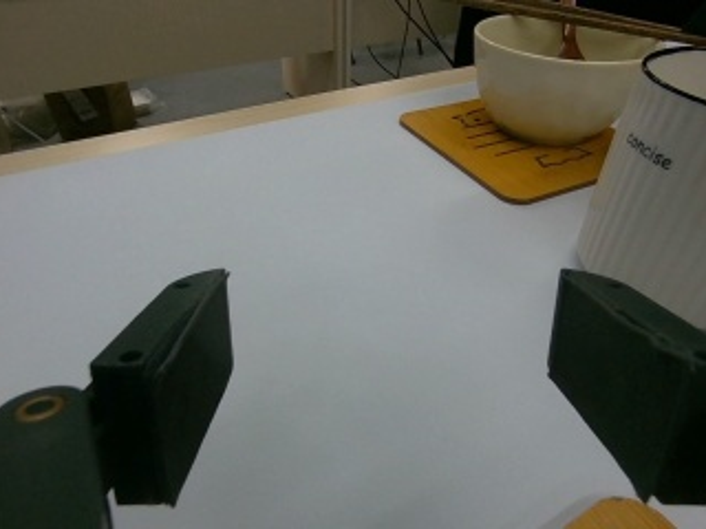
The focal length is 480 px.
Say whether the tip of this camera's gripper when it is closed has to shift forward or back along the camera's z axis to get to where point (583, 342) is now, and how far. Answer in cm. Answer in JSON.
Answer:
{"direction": "back", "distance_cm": 2.3}

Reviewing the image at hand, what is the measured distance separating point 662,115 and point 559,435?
122 mm

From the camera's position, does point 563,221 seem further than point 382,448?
Yes

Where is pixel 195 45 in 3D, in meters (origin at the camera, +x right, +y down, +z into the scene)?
(-0.495, -0.691, 1.488)

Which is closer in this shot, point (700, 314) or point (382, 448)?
point (382, 448)

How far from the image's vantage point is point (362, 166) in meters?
0.319

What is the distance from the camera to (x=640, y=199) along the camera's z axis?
192mm

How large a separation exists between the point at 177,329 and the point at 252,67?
8.818ft

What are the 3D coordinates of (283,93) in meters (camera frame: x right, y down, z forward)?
(-0.324, -0.800, 2.224)

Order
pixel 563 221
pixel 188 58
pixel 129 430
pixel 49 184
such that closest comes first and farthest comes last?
pixel 129 430
pixel 563 221
pixel 49 184
pixel 188 58

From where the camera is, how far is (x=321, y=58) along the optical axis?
5.919 ft

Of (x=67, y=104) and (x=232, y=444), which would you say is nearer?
(x=232, y=444)

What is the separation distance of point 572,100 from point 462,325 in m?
0.176

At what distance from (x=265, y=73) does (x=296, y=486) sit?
253.9 cm

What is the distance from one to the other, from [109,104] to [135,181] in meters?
1.712

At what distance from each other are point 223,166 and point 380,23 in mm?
1628

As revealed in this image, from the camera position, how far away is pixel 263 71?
2.446 m

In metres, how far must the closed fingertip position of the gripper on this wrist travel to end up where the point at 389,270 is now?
0.127

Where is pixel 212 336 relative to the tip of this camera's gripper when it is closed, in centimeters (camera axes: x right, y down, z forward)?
(-3.6, 0.7, -2.3)

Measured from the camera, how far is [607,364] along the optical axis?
0.082 m

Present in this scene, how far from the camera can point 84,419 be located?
61mm

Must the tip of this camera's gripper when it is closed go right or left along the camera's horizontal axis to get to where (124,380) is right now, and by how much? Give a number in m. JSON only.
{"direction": "left", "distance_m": 0.041}

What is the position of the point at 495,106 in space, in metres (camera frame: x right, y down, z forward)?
(0.100, -0.110, 0.334)

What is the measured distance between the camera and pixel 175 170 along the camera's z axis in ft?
1.023

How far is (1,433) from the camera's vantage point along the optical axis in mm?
59

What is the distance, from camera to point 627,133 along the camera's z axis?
0.194 meters

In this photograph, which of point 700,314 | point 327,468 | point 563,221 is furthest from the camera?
point 563,221
